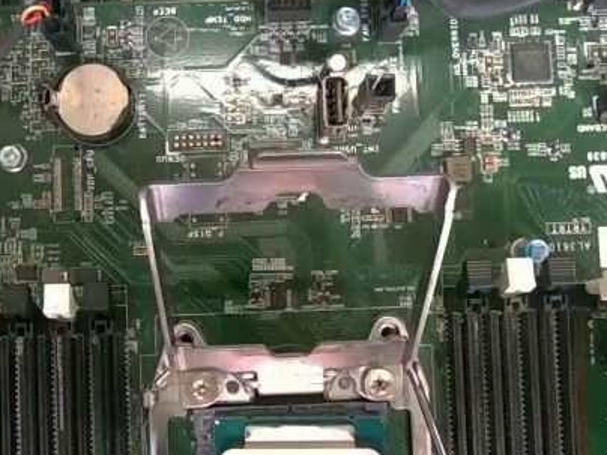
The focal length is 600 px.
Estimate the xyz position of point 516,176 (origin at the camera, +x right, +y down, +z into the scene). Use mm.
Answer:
(59, -14, 172)

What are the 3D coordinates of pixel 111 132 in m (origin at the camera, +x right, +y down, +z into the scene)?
(-0.052, -0.026, 0.158)

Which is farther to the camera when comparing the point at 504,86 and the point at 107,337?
the point at 504,86

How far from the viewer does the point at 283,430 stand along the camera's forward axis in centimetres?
15.2

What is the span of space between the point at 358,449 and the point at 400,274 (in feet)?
0.16

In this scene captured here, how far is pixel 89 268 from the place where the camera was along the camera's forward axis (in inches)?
6.25

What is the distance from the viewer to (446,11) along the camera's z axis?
159mm

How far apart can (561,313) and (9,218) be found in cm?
15.1

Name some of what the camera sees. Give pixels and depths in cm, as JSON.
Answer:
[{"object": "cpu cover", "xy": [220, 191], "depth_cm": 16.1}]

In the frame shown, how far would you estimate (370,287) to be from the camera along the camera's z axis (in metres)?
0.17

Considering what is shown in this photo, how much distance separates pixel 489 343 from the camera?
0.539 feet

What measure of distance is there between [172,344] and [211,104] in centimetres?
6.7

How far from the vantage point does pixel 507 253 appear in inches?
6.69

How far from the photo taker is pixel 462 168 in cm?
16.9

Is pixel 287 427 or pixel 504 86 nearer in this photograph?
pixel 287 427

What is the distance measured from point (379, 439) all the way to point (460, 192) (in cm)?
7.0

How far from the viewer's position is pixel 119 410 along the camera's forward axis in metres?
0.15
